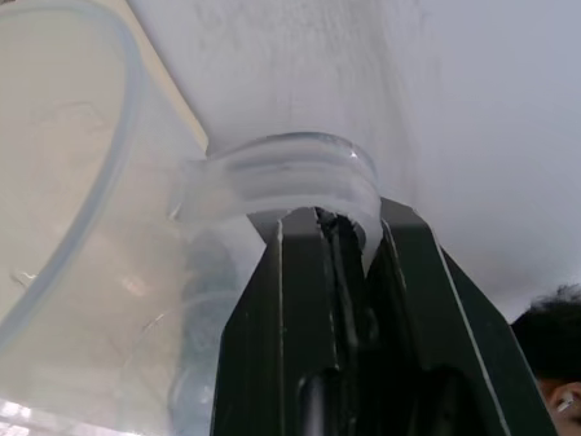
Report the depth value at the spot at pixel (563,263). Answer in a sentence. The depth is 88.0 centimetres.
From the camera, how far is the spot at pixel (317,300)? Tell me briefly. Approximately 6.4 centimetres.
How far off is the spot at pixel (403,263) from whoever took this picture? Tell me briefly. Maybe 6.8 centimetres.
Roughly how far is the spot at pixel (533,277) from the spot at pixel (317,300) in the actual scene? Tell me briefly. Best guess: 94.8 centimetres.
